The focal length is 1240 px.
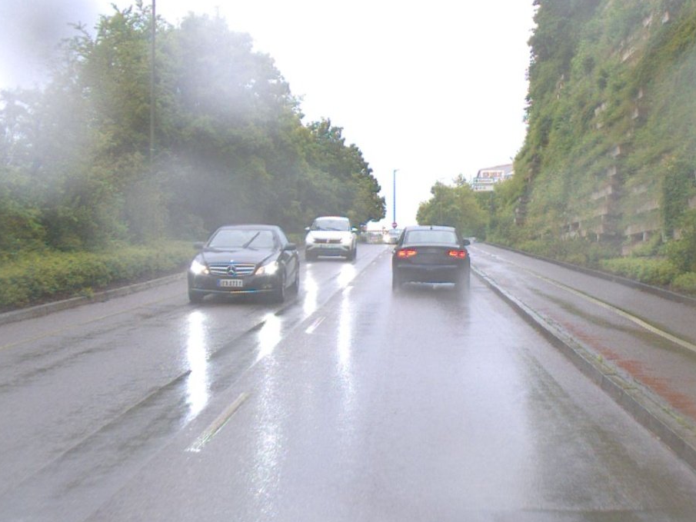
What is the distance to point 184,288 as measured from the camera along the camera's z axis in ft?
87.0

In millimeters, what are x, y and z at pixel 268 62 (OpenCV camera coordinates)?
(-3292, -7769, 51207)

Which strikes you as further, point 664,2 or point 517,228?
point 517,228

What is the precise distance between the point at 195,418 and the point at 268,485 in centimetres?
241

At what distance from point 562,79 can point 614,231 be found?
3522cm

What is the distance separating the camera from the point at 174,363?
1315 centimetres

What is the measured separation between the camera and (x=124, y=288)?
81.4 ft

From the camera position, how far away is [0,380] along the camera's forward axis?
11809mm

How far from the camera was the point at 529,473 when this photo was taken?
757 centimetres

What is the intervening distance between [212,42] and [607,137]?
1417cm

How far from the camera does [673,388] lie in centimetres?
1006

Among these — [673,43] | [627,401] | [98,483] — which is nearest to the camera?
[98,483]

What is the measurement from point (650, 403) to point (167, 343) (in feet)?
23.8

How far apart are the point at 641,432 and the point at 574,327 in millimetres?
7534

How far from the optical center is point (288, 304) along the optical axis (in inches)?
884

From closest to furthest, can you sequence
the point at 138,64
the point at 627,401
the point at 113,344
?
the point at 627,401 → the point at 113,344 → the point at 138,64

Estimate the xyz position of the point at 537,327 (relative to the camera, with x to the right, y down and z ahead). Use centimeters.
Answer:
(271, 91, 1766)

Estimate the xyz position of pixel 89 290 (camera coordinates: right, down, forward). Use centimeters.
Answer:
(-458, 50, 2255)

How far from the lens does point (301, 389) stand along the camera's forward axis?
446 inches

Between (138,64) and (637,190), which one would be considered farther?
(138,64)

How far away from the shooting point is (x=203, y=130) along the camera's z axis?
141ft

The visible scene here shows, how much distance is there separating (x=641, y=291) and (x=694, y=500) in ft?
54.6

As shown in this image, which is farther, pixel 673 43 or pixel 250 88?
pixel 250 88
